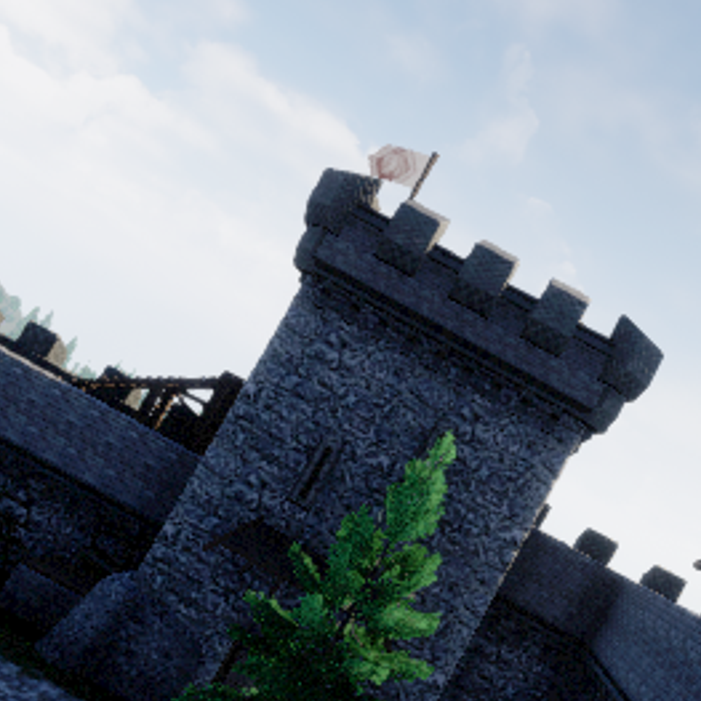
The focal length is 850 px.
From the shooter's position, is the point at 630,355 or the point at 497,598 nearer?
the point at 630,355

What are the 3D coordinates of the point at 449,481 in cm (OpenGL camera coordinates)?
(313, -409, -2581)

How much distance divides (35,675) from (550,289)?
18.1 metres

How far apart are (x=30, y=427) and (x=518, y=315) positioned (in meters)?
17.1

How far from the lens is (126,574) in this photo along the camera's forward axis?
2694cm

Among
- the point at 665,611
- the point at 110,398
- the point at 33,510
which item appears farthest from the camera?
the point at 110,398

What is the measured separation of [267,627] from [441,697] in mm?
12104

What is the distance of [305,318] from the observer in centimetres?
2730

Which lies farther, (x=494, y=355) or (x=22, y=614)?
(x=22, y=614)

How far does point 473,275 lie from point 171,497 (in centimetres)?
1286

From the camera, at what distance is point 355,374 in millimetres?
26778

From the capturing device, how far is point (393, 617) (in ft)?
53.4

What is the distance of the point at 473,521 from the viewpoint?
83.6 feet

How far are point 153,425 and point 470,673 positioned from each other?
14.8 m

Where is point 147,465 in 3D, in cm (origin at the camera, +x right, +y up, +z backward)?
(-665, -409, -3039)

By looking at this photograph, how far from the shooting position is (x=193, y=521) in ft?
87.6

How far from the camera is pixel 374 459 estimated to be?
86.1 ft

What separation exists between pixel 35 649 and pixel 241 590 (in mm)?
6063

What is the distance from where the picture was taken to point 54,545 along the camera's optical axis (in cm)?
3089

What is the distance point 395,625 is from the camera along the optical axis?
17.0 m

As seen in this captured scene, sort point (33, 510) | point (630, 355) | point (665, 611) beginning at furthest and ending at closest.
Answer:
point (33, 510) → point (630, 355) → point (665, 611)

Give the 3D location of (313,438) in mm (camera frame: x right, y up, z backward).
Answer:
(-978, -2827, -26630)

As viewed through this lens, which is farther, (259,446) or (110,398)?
(110,398)
